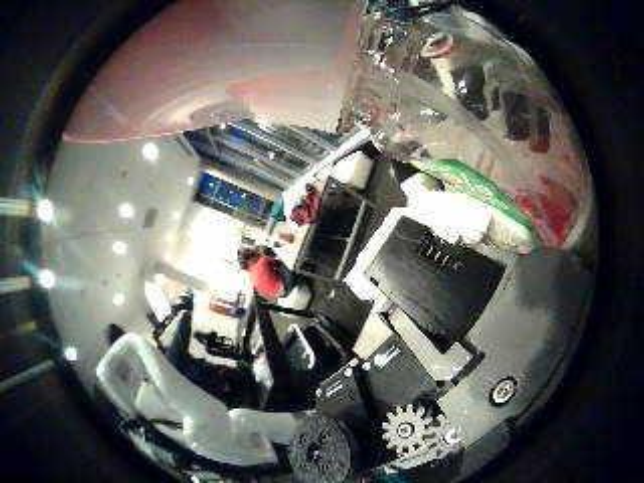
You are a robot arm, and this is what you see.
- depth reading for point (x=220, y=137): 3.42m
- point (x=341, y=288)-to-point (x=246, y=230) depth gap: 4.42m
- camera proximity point (x=222, y=202) vs point (x=242, y=137): point (x=242, y=137)
- point (x=306, y=304) distance to camera: 1.95m
- point (x=341, y=184) z-depth: 1.37m
- true distance point (x=242, y=137) to point (x=222, y=202): 3.10m
- point (x=246, y=230) to point (x=341, y=288) straight line: 5.59m
